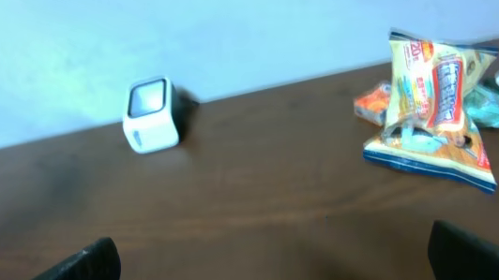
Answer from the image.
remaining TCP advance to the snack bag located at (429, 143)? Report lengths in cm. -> 22.8 centimeters
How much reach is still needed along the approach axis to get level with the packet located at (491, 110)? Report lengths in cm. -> 27.9 centimeters
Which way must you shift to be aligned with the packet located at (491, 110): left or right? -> right
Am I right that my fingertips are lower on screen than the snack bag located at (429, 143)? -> yes
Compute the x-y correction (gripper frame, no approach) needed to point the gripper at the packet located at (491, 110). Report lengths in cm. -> 27.2 centimeters right; 4.2 centimeters down
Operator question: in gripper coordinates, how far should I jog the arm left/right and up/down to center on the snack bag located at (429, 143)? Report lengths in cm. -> 17.6 centimeters right; 6.3 centimeters down
